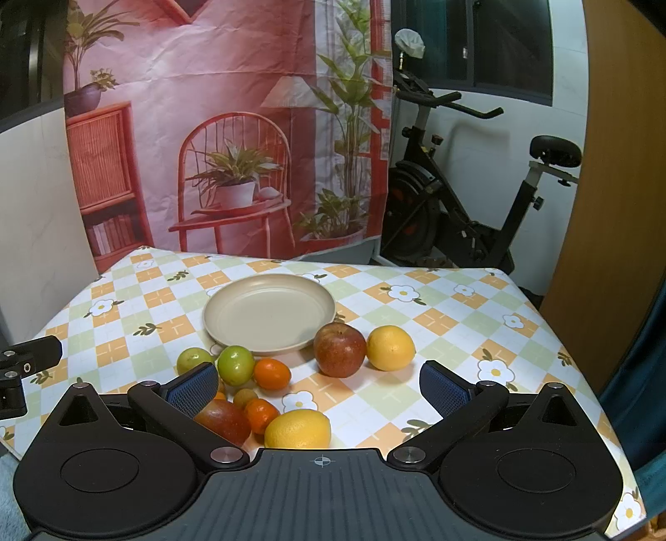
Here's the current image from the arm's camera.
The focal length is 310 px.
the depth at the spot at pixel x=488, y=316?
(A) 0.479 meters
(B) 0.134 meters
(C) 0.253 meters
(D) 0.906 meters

(A)

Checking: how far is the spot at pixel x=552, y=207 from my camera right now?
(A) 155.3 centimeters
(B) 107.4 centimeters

(B)

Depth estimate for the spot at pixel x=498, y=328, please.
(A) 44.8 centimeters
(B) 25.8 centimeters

(A)

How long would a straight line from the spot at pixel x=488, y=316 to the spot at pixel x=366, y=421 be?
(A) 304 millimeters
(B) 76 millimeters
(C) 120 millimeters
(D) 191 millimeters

(A)

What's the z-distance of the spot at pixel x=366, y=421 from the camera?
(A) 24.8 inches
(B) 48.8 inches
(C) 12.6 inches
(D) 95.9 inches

(C)

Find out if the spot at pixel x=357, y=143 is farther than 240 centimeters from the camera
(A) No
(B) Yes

(A)

